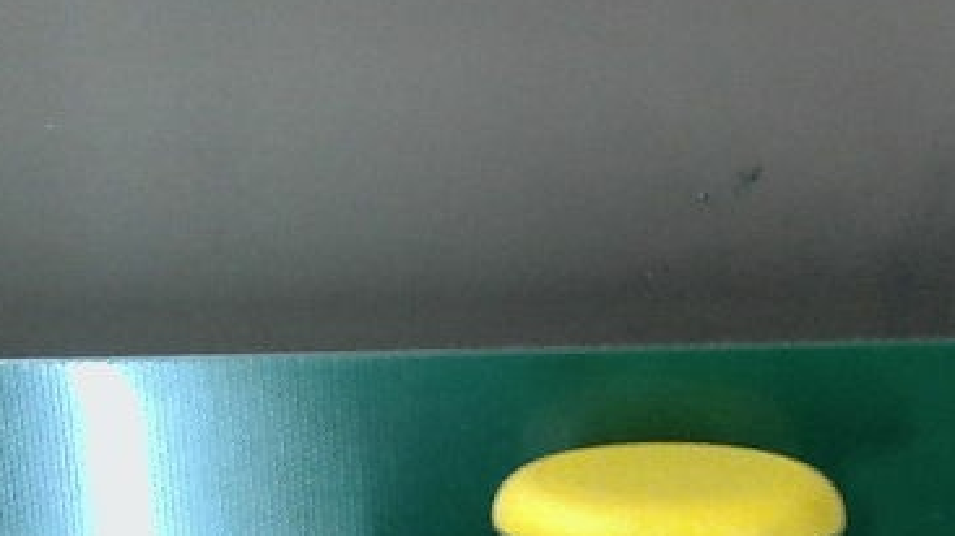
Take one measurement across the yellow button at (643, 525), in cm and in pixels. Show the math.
Real size ~ 4.3 cm
Endpoints: (495, 525), (844, 525)
Apparent size = 844 - 495 = 349 px
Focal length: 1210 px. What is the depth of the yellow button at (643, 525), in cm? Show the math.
Depth = focal length * real size / apparent size = 1210 * 4.3 / 349 = 14.9 cm
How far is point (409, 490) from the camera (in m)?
0.166
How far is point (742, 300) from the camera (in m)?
0.228
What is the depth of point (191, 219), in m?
0.238
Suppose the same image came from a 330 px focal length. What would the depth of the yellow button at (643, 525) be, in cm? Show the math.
Depth = focal length * real size / apparent size = 330 * 4.3 / 349 = 4.1 cm
